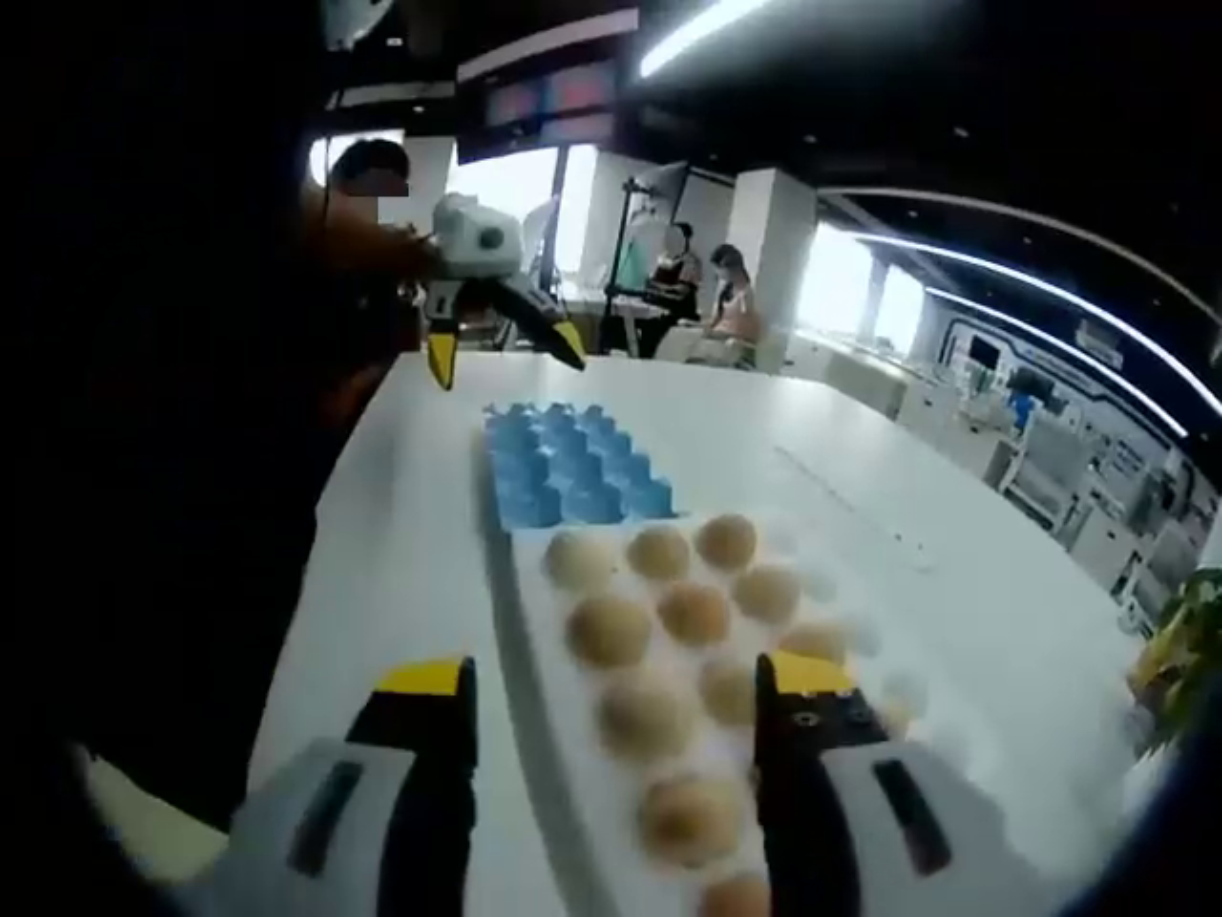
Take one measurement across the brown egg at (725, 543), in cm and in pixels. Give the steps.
Physical span ≈ 3.9 cm
Endpoints: (707, 562), (749, 520)
Span in the image = √((749 − 707)² + (562 − 520)²) = 59 px
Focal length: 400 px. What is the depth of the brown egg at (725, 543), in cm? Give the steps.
Distance = focal length × physical span ÷ span in the image = 400 × 3.9 ÷ 59 = 26.4 cm
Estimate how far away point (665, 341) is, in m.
2.344
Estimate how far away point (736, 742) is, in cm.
14.2
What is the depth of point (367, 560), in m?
0.234
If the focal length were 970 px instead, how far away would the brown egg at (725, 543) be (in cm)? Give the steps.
Distance = focal length × physical span ÷ span in the image = 970 × 3.9 ÷ 59 = 64.1 cm
